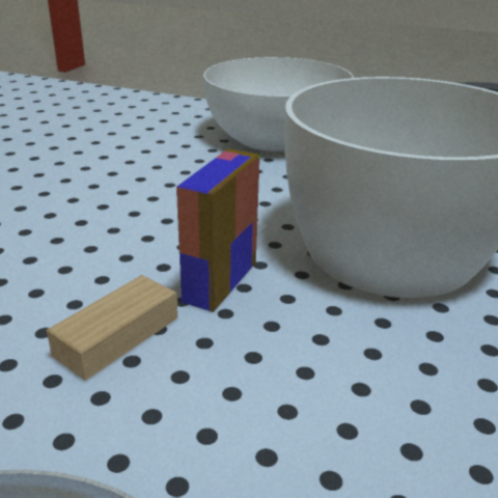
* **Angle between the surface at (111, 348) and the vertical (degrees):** 0
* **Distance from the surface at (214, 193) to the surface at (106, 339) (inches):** 3.1
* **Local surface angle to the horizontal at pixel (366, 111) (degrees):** 86
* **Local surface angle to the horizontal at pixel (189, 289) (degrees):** 90
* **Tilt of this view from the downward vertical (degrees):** 59
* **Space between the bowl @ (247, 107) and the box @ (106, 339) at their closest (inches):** 7.7
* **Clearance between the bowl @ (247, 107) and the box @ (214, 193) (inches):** 5.5
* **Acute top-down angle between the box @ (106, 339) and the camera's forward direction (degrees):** 37
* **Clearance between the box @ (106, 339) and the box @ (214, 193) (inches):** 0.4
